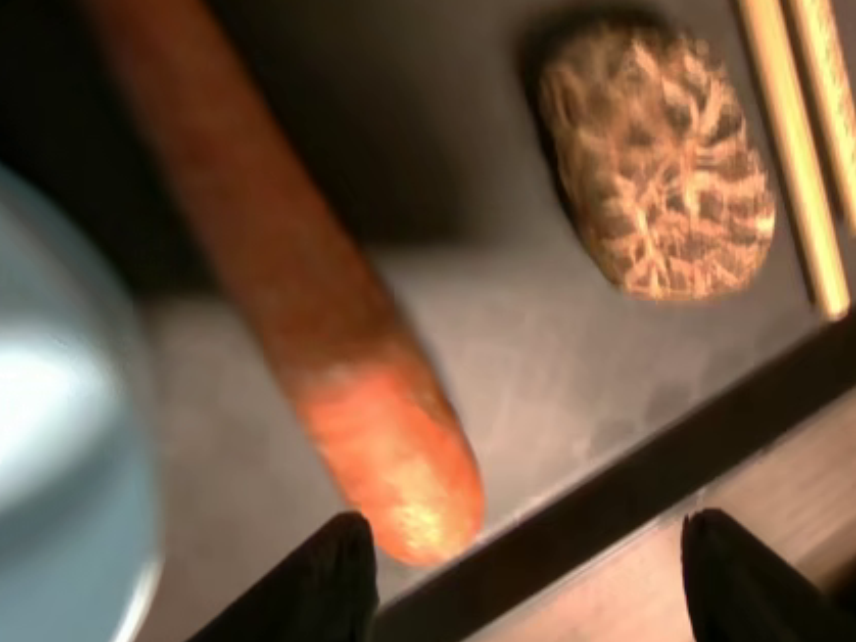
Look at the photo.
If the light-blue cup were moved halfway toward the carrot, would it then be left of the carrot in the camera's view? yes
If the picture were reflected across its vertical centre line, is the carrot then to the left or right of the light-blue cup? left
